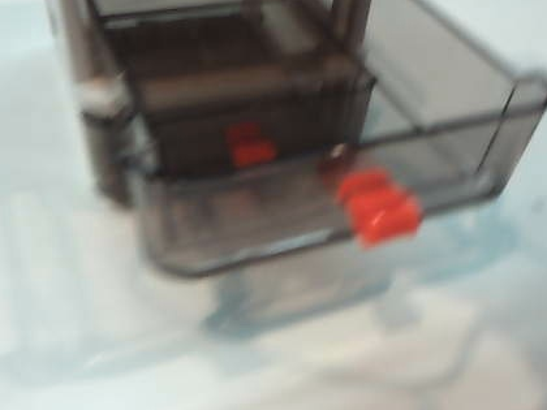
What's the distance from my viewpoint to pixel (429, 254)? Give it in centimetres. 26.4cm
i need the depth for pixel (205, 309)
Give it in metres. 0.234m
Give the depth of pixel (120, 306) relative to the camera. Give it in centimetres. 23.2cm
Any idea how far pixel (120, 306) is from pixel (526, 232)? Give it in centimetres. 18.5cm
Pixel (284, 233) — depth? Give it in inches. 6.8in
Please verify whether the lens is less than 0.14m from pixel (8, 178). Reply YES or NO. NO
